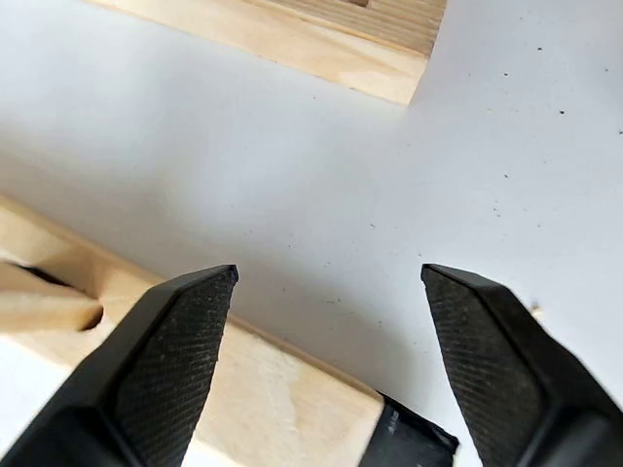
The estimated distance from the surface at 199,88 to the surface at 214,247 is 8.5 cm.
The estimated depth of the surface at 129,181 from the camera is 13.3 cm.
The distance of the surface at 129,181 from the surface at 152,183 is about 1.0 cm.
